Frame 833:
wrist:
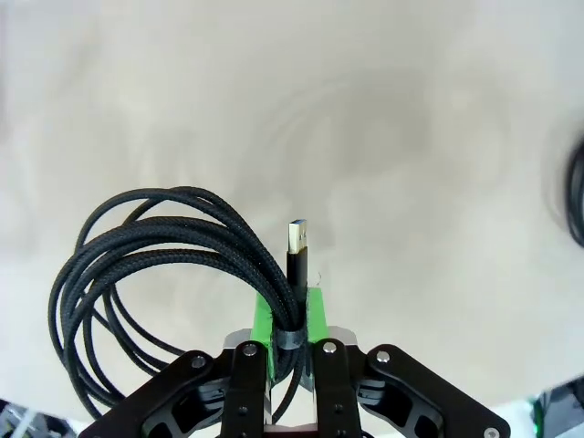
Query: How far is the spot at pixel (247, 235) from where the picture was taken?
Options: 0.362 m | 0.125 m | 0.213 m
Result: 0.125 m
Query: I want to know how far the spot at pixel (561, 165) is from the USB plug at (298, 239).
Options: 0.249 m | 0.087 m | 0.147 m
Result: 0.249 m
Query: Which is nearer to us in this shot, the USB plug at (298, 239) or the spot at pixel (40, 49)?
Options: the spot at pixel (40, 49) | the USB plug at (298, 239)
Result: the USB plug at (298, 239)
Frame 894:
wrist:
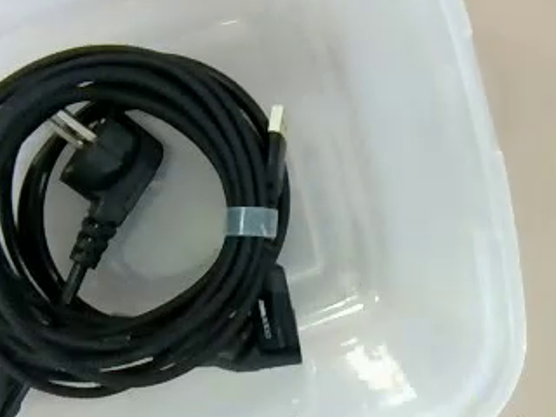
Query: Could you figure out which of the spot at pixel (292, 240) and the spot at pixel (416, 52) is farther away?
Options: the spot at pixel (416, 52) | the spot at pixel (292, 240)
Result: the spot at pixel (292, 240)
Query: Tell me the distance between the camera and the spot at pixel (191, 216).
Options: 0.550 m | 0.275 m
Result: 0.275 m
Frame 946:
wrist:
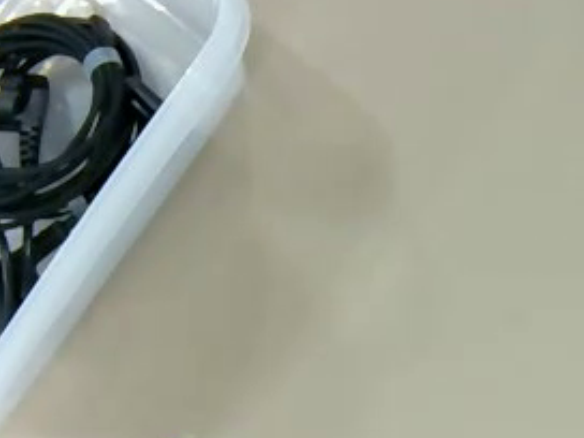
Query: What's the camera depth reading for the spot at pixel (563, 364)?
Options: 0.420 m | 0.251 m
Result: 0.420 m
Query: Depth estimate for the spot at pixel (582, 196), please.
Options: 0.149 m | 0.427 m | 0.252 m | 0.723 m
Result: 0.427 m
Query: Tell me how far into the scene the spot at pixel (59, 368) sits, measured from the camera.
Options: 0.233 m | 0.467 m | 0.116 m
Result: 0.467 m
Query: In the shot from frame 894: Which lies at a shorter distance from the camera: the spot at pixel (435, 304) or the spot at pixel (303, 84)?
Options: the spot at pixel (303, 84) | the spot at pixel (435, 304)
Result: the spot at pixel (435, 304)
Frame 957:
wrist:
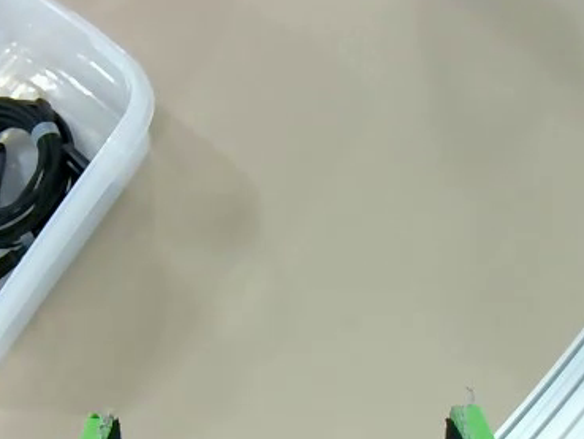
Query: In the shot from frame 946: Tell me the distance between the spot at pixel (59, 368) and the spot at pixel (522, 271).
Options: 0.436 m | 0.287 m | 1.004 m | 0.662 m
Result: 0.287 m
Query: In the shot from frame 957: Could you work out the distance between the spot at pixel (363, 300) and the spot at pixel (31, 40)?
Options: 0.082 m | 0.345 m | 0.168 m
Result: 0.345 m
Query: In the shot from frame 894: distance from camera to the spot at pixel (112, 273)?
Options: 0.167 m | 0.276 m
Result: 0.276 m
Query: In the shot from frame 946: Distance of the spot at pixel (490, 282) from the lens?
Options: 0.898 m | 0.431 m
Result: 0.431 m
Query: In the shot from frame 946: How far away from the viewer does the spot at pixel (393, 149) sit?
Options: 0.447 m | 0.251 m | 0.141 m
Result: 0.447 m
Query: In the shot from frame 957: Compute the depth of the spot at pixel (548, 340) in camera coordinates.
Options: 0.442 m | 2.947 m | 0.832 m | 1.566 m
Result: 0.442 m
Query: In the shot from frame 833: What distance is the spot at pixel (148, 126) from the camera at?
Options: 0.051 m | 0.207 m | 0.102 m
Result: 0.207 m
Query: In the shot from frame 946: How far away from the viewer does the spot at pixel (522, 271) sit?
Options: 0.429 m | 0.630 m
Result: 0.429 m
